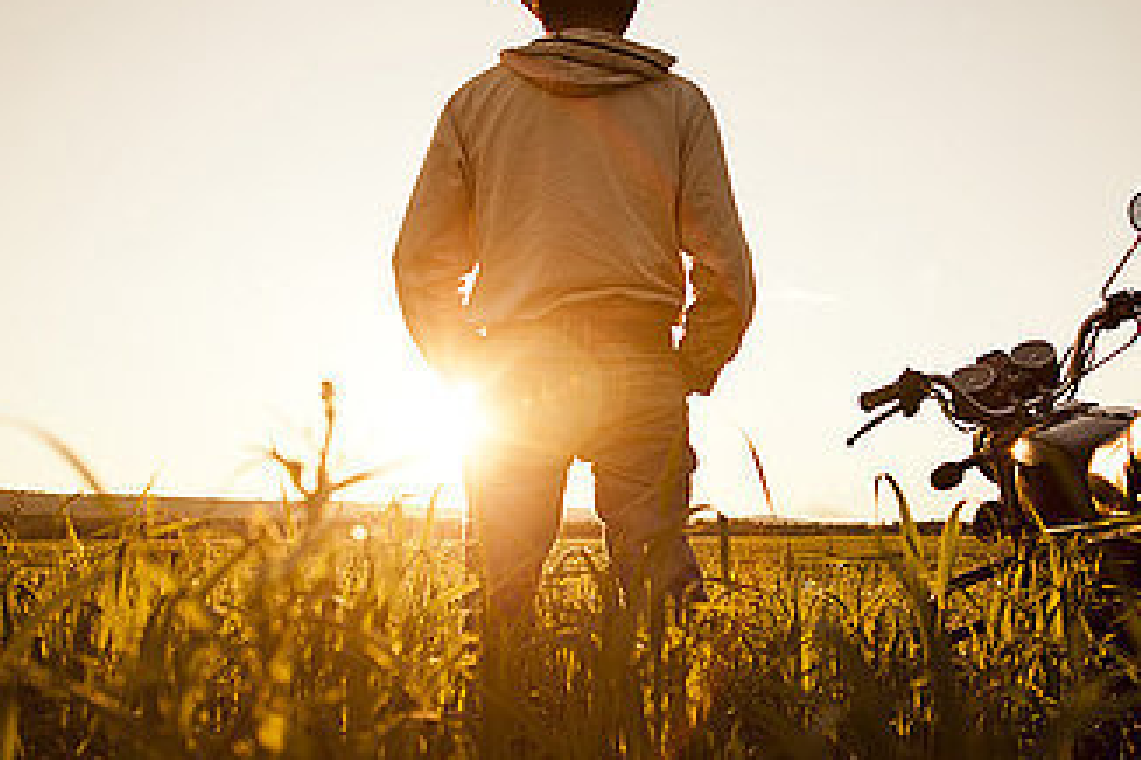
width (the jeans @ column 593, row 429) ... 0.4 m
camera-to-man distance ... 2.8 m
